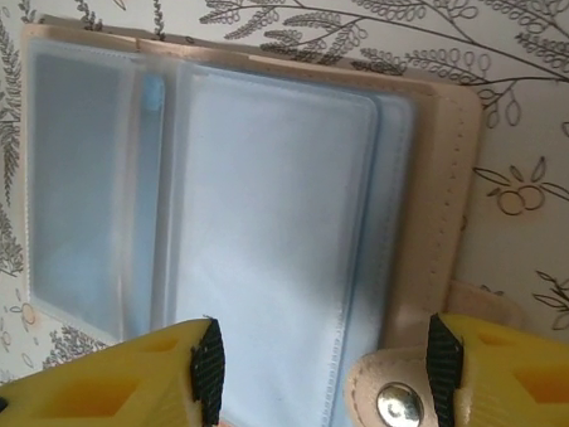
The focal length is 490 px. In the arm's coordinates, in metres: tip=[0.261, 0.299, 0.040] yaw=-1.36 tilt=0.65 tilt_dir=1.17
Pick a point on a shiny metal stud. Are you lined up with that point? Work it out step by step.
Shiny metal stud: pixel (399, 404)
Where the gripper would land if lowered vertically: (368, 307)
Gap right in the picture: about 0.008 m
Gap up in the picture: about -0.019 m
Picture right, in the arm's axes = (cos(yaw), sin(yaw)) = (cos(-1.36), sin(-1.36)) = (0.209, -0.978)
Picture up, in the arm's axes = (-sin(yaw), cos(yaw)) = (0.978, 0.209)
Move = gap right * picture right + gap up * picture up = 0.008 * (0.209, -0.978) + (-0.019) * (0.978, 0.209) = (-0.017, -0.012) m
Target = tip + move = (0.261, 0.299) + (-0.017, -0.012) = (0.244, 0.287) m
Distance to move = sqrt((-0.017)^2 + (-0.012)^2) = 0.021 m
Lined up (within 0.02 m)? 0.021 >= 0.02, so no
